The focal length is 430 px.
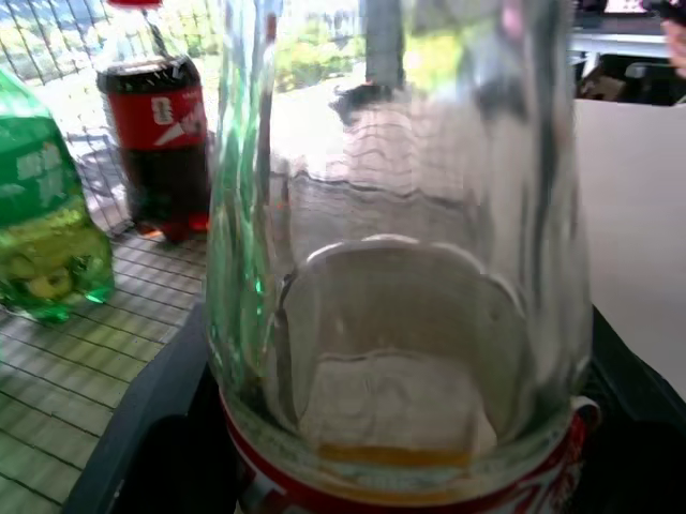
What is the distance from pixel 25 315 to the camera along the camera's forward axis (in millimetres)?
221

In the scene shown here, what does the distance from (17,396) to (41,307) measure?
0.051m

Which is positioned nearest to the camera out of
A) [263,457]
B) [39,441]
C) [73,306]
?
[263,457]

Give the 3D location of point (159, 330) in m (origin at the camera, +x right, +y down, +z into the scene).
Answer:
(-0.094, 0.037, 0.217)

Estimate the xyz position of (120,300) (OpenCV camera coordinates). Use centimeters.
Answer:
(-12.6, 2.4, 23.8)

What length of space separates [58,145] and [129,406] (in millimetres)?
180

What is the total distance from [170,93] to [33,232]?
109 mm

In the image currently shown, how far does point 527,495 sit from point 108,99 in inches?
10.79

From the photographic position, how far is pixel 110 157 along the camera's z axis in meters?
0.307

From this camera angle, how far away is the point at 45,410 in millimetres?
178

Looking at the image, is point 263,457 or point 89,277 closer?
point 263,457

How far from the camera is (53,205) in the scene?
0.194 m

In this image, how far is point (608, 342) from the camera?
0.070 metres

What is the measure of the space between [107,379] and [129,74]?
167 millimetres

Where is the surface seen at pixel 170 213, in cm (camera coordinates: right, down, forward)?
(-11.5, -3.0, 28.2)

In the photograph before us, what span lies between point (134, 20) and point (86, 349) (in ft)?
0.599

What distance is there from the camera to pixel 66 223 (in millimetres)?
202

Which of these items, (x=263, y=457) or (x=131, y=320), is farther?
(x=131, y=320)

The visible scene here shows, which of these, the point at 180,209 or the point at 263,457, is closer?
the point at 263,457

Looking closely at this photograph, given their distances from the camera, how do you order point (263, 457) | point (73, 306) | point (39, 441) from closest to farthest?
point (263, 457) < point (39, 441) < point (73, 306)

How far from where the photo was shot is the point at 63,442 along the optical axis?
0.165m

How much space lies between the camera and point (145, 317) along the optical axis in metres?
0.226

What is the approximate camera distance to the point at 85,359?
0.665ft
